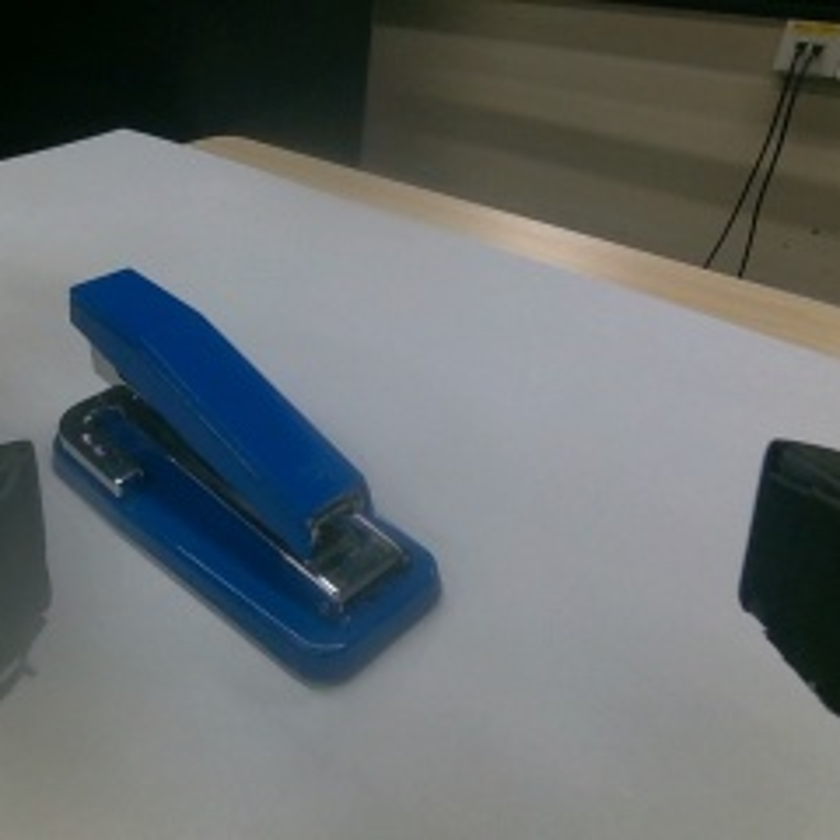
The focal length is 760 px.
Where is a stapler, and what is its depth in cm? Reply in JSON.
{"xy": [187, 449], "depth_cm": 22.1}
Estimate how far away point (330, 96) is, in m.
1.242
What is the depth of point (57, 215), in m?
0.445
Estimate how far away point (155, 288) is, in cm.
23.2
